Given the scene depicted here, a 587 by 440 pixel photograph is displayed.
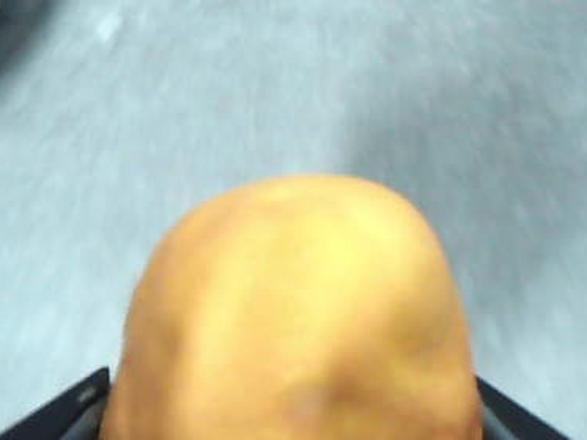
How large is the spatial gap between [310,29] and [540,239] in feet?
0.306

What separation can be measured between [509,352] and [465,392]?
118mm

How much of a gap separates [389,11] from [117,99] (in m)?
0.088

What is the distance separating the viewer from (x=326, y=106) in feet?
0.715

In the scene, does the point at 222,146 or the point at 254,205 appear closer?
the point at 254,205

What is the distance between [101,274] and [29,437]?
5.23 inches

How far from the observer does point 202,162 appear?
223 mm

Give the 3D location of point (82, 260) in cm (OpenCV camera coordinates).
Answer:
(-6.8, 1.3, 22.8)

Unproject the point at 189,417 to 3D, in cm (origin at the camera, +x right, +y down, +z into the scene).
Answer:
(-1.2, 2.4, 8.4)

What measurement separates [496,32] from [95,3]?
0.404 feet

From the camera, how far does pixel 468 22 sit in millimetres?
212

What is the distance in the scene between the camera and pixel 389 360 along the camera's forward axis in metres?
0.090

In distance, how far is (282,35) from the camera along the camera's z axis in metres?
0.219

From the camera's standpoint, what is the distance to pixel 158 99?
224mm

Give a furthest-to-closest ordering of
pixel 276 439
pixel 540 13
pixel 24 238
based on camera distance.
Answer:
pixel 24 238 → pixel 540 13 → pixel 276 439

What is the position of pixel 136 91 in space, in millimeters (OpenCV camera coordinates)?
(-50, -40, 225)

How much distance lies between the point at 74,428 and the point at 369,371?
1.79 inches

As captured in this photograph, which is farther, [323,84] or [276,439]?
[323,84]

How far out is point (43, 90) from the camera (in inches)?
9.00

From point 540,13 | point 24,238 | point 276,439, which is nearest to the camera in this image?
point 276,439

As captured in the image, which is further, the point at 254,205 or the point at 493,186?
the point at 493,186

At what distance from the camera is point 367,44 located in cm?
21.6

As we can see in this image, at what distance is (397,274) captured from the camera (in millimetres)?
94
